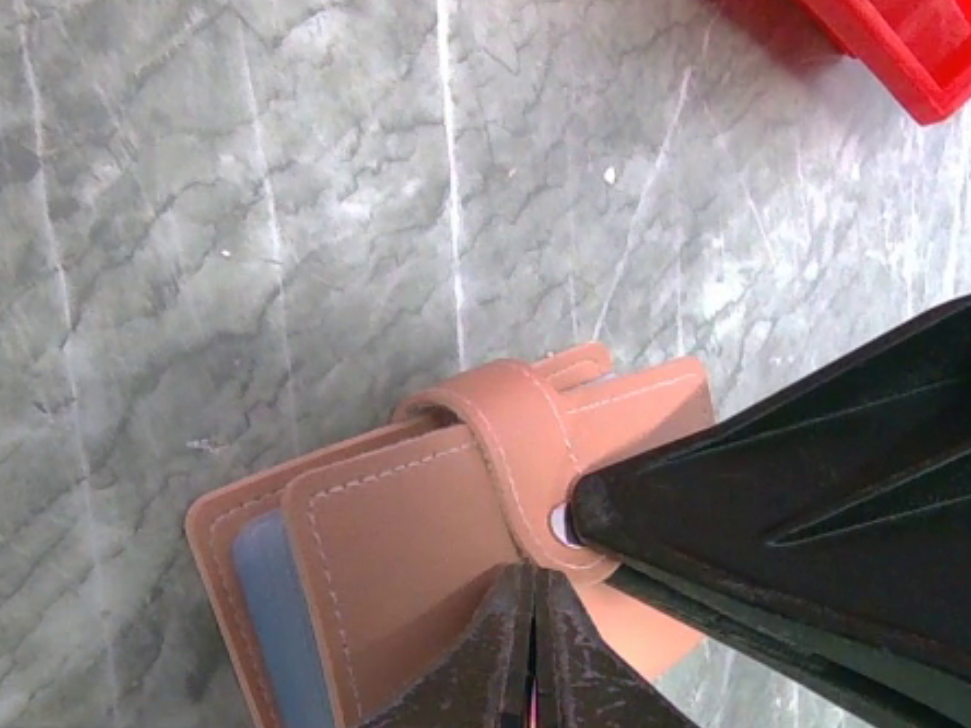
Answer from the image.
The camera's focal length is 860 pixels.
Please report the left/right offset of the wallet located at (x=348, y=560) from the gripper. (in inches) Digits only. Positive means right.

-1.2

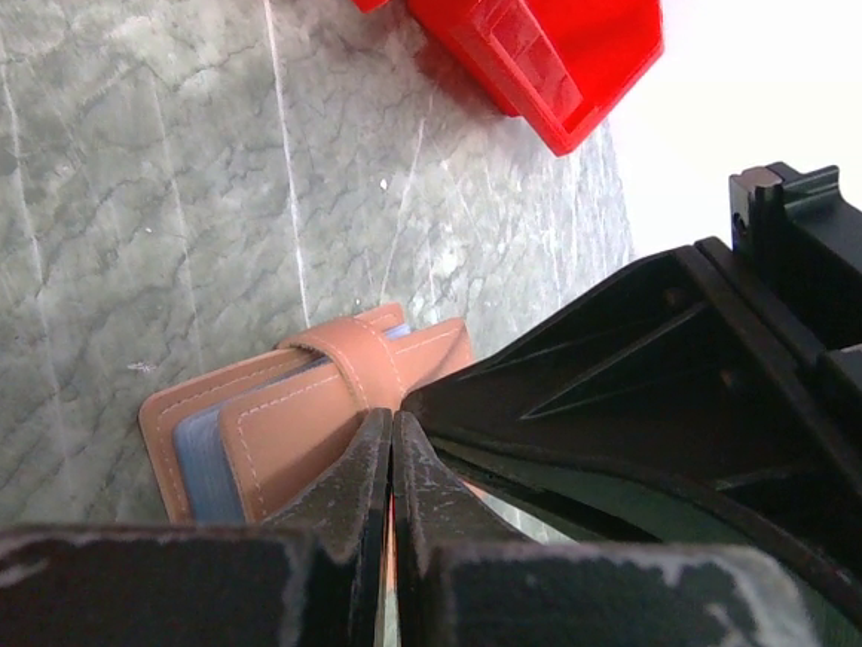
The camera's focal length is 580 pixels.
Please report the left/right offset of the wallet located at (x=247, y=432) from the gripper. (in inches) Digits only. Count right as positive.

-1.3

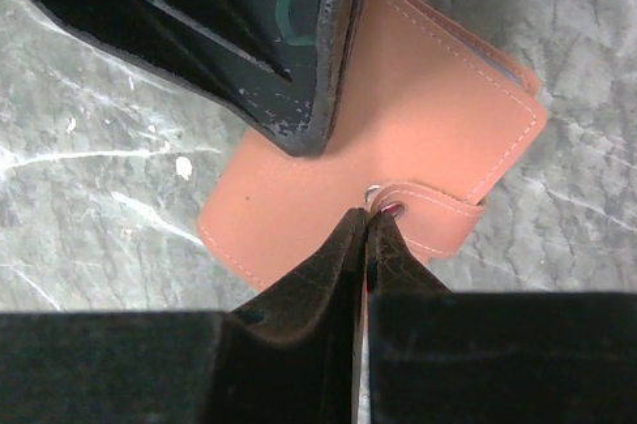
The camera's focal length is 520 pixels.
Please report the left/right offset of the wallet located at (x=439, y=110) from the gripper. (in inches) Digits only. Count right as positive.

+0.7

